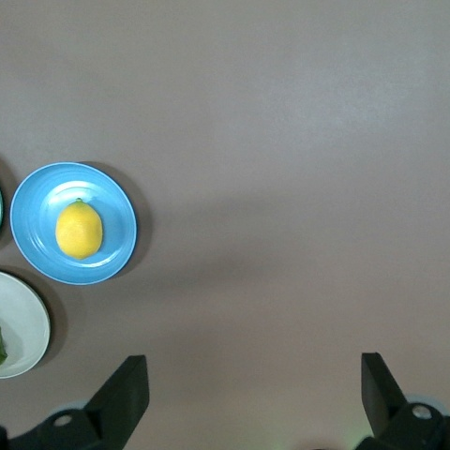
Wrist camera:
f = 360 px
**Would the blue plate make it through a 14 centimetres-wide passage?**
No

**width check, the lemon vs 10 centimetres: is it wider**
No

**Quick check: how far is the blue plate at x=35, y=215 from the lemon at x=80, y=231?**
10.5 centimetres

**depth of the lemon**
53.0 centimetres

